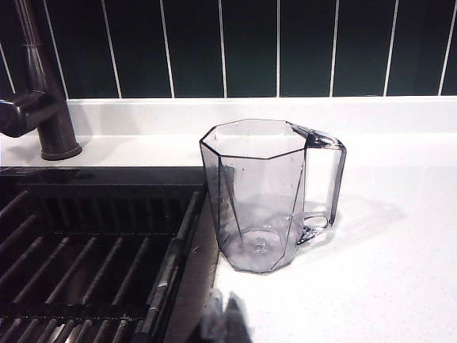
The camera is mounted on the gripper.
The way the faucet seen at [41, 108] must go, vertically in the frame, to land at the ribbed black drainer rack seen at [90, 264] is down.
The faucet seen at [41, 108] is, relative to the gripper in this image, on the left.
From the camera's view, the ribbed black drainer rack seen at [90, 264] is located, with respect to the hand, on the left.
